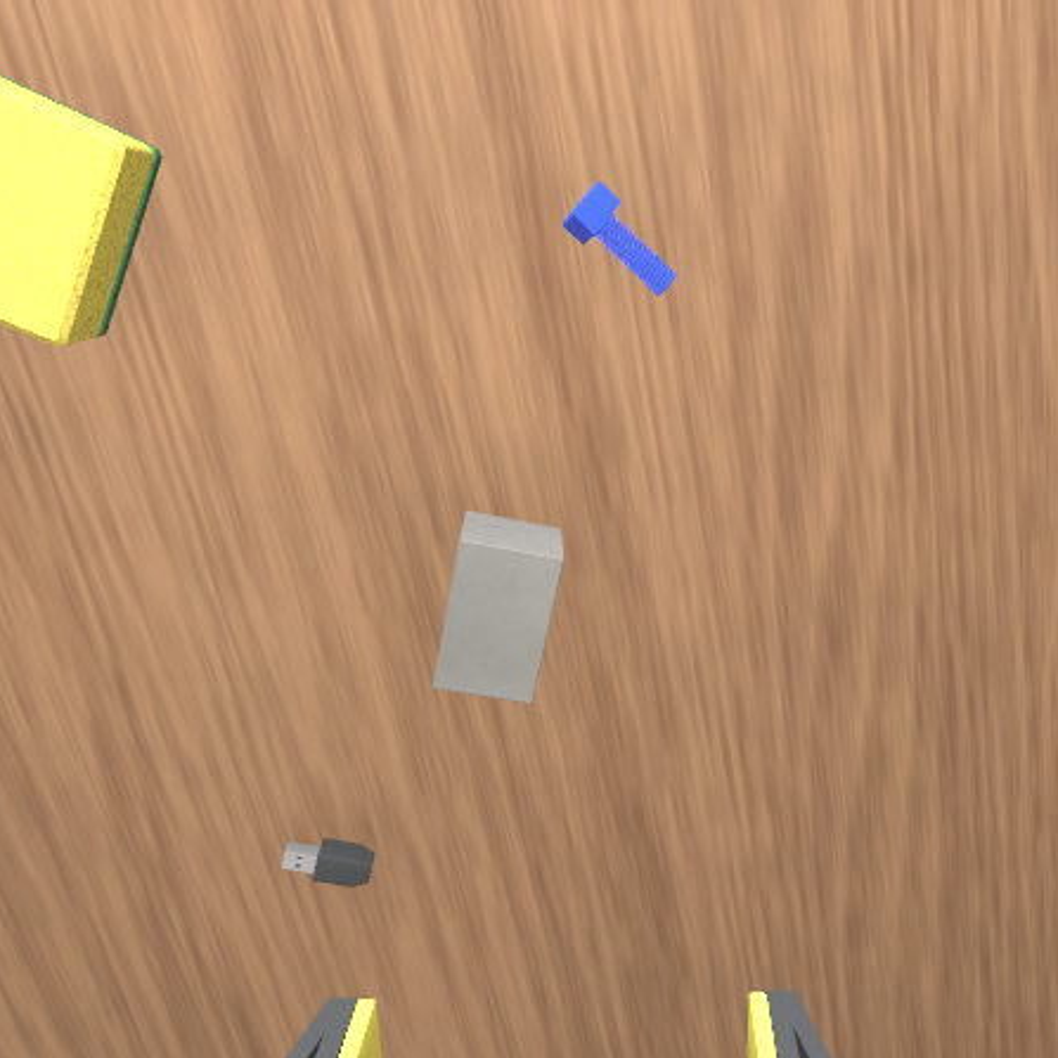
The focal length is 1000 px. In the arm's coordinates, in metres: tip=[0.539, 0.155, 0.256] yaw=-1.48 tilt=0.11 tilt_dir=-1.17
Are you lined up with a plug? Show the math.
Plug: at (332, 862)
Spot straight below the gripper: (541, 524)
Offset right in the picture ≈ -0.082 m
Offset up in the picture ≈ -0.125 m
Picture right, in the arm's axes = (cos(yaw), sin(yaw)) = (cos(-1.48), sin(-1.48)) = (0.091, -0.996)
Picture up, in the arm's axes = (-sin(yaw), cos(yaw)) = (0.996, 0.091)
Move = offset right * picture right + offset up * picture up = -0.082 * (0.091, -0.996) + (-0.125) * (0.996, 0.091) = (-0.132, 0.070) m
Target = tip + move = (0.539, 0.155) + (-0.132, 0.070) = (0.407, 0.225) m
Distance to move = sqrt((-0.132)^2 + 0.070^2) = 0.149 m
Lined up (within 0.02 m)? 0.149 >= 0.02, so no
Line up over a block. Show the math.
Block: at (498, 607)
Spot straight below the gripper: (541, 524)
Offset right in the picture ≈ -0.016 m
Offset up in the picture ≈ -0.018 m
Picture right, in the arm's axes = (cos(yaw), sin(yaw)) = (cos(-1.48), sin(-1.48)) = (0.091, -0.996)
Picture up, in the arm's axes = (-sin(yaw), cos(yaw)) = (0.996, 0.091)
Move = offset right * picture right + offset up * picture up = -0.016 * (0.091, -0.996) + (-0.018) * (0.996, 0.091) = (-0.019, 0.014) m
Target = tip + move = (0.539, 0.155) + (-0.019, 0.014) = (0.520, 0.169) m
Distance to move = sqrt((-0.019)^2 + 0.014^2) = 0.024 m
Already lined up (within 0.02 m)? 0.024 >= 0.02, so no
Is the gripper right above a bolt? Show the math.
Bolt: at (616, 237)
Spot straight below the gripper: (541, 524)
Offset right in the picture ≈ 0.027 m
Offset up in the picture ≈ 0.096 m
Picture right, in the arm's axes = (cos(yaw), sin(yaw)) = (cos(-1.48), sin(-1.48)) = (0.091, -0.996)
Picture up, in the arm's axes = (-sin(yaw), cos(yaw)) = (0.996, 0.091)
Move = offset right * picture right + offset up * picture up = 0.027 * (0.091, -0.996) + 0.096 * (0.996, 0.091) = (0.098, -0.018) m
Target = tip + move = (0.539, 0.155) + (0.098, -0.018) = (0.637, 0.137) m
Distance to move = sqrt(0.098^2 + (-0.018)^2) = 0.100 m
Lined up (within 0.02 m)? 0.100 >= 0.02, so no
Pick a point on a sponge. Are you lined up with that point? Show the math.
Sponge: at (15, 197)
Spot straight below the gripper: (541, 524)
Offset right in the picture ≈ -0.140 m
Offset up in the picture ≈ 0.106 m
Picture right, in the arm's axes = (cos(yaw), sin(yaw)) = (cos(-1.48), sin(-1.48)) = (0.091, -0.996)
Picture up, in the arm's axes = (-sin(yaw), cos(yaw)) = (0.996, 0.091)
Move = offset right * picture right + offset up * picture up = -0.140 * (0.091, -0.996) + 0.106 * (0.996, 0.091) = (0.093, 0.149) m
Target = tip + move = (0.539, 0.155) + (0.093, 0.149) = (0.632, 0.304) m
Distance to move = sqrt(0.093^2 + 0.149^2) = 0.176 m
Lined up (within 0.02 m)? 0.176 >= 0.02, so no
